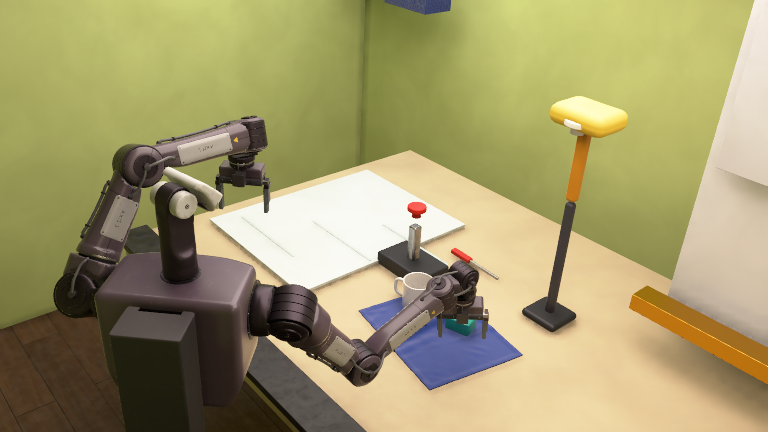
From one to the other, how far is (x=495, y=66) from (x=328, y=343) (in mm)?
2135

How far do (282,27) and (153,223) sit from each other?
1205mm

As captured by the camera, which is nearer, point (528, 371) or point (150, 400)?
point (150, 400)

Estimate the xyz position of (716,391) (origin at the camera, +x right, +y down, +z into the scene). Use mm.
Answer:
(935, 493, 1990)

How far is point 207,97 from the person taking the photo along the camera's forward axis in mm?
3529

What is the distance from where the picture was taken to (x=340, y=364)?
1.638 meters

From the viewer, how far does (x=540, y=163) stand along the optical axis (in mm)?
3304

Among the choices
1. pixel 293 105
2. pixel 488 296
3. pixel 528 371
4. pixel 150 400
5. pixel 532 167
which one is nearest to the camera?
pixel 150 400

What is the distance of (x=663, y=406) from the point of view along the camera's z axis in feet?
6.321

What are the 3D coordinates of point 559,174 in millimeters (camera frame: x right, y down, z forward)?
(803, -190, 3237)

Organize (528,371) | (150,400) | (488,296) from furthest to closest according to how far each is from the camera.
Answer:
(488,296), (528,371), (150,400)

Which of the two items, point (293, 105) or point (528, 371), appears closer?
point (528, 371)

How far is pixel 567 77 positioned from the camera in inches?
120.30

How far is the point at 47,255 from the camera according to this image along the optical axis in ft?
10.862

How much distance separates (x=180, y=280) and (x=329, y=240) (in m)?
1.173

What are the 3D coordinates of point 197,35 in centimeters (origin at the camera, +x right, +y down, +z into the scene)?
(-88.6, -85.7, 336.2)

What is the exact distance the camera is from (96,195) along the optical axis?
3351 millimetres

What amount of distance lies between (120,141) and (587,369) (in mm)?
2364

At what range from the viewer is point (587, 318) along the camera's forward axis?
7.421ft

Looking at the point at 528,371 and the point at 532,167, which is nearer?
the point at 528,371

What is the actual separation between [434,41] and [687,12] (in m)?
1.344

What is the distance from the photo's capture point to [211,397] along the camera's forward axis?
1.475 metres

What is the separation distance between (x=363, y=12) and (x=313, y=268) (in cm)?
203.8
